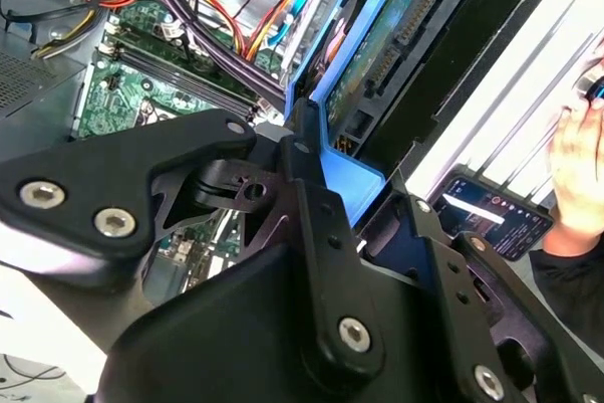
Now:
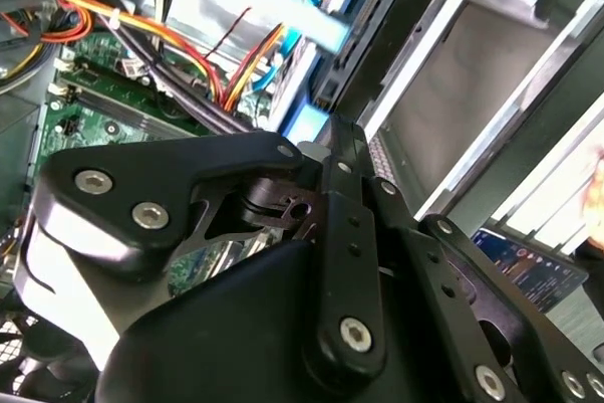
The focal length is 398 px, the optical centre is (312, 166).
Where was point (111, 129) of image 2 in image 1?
[146, 85]
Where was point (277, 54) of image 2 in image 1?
[288, 15]
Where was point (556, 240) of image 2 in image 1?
[526, 190]
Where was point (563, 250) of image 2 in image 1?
[533, 200]
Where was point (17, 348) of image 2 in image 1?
hidden
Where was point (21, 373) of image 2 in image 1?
hidden
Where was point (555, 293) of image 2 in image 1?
[527, 240]
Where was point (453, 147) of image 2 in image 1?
hidden
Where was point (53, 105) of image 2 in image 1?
[99, 64]
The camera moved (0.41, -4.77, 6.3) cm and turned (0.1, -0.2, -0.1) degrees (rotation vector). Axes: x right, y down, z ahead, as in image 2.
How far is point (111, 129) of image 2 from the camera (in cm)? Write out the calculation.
Match in image 1: (146, 85)
Lens distortion: small
Without the rotation = (146, 85) rotated by (-0.1, 0.2, 0.1) degrees = (148, 86)
Parallax in y = 86 - 129 = -43 px
Pixels from centre = 86 - 166 = -80 px
Depth = (focal length * move down - pixels from centre * move ahead) / parallax = (398 * (-4.77) - (-80) * 6.3) / (-43) = (-1898.46 - (-504)) / (-43) = -1394.46 / (-43) = 32.4 cm
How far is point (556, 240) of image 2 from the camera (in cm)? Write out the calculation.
Match in image 1: (526, 190)
Lens distortion: small
Without the rotation = (526, 190) rotated by (-0.1, 0.2, 0.1) degrees = (528, 191)
Parallax in y = 191 - 240 = -49 px
Pixels from centre = 191 - 166 = 25 px
Depth = (focal length * move down - pixels from centre * move ahead) / parallax = (398 * (-4.77) - 25 * 6.3) / (-49) = (-1898.46 - 157.5) / (-49) = -2055.96 / (-49) = 42.0 cm
